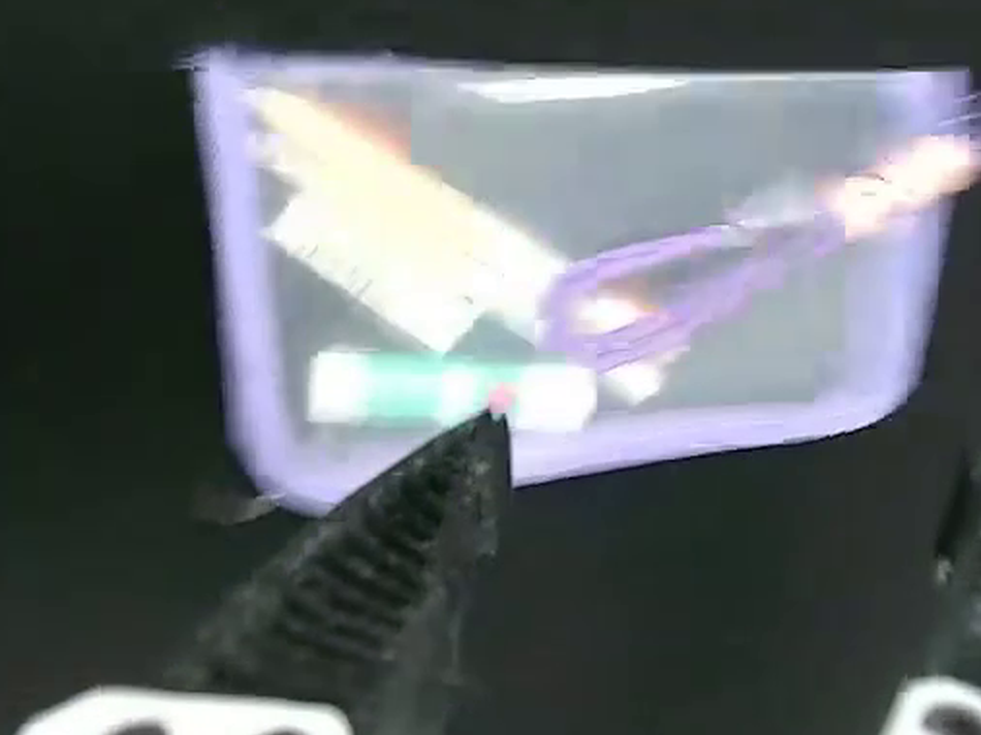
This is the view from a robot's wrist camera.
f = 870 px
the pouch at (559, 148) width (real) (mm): 134
